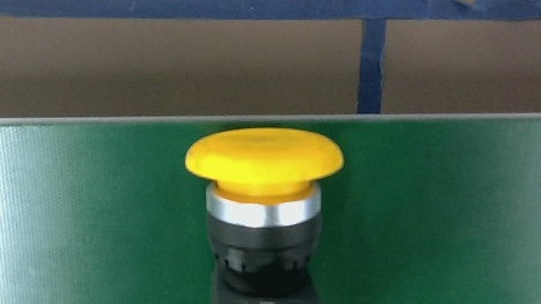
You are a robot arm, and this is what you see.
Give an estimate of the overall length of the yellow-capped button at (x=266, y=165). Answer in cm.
4.2 centimetres

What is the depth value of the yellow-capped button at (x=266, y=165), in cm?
13.4 centimetres

